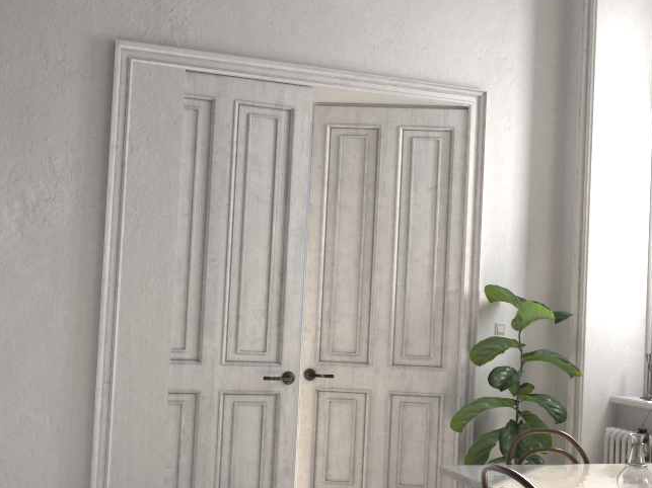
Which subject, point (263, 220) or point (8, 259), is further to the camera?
point (263, 220)

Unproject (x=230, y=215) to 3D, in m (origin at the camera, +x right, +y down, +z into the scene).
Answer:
(-0.58, -0.17, 5.53)

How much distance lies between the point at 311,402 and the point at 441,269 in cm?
124

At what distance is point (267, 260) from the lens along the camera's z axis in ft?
18.3

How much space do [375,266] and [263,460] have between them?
1461 millimetres

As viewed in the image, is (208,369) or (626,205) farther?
(626,205)

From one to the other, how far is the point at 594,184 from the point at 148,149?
9.27 ft

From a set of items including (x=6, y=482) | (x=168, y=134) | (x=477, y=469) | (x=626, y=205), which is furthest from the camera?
(x=626, y=205)

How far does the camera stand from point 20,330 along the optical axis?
16.9ft

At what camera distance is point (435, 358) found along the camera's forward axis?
590 centimetres

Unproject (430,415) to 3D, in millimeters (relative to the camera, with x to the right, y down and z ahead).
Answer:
(690, 1136, 5871)

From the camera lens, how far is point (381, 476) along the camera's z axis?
5.86 metres

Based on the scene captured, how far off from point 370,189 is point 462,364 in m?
1.32

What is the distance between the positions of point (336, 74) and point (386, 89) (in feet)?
1.16

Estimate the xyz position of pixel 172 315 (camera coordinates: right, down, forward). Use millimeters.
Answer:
(-911, 428, 5415)

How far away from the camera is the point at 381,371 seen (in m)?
5.92

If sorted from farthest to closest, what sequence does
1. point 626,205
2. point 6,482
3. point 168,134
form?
1. point 626,205
2. point 168,134
3. point 6,482

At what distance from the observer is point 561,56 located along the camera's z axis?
6.20 meters

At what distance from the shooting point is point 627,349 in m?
5.78

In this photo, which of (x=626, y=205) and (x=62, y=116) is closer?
(x=62, y=116)

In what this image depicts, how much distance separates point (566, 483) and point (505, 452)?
2003 mm

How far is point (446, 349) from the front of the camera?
19.3 ft

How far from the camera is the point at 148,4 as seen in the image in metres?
5.47
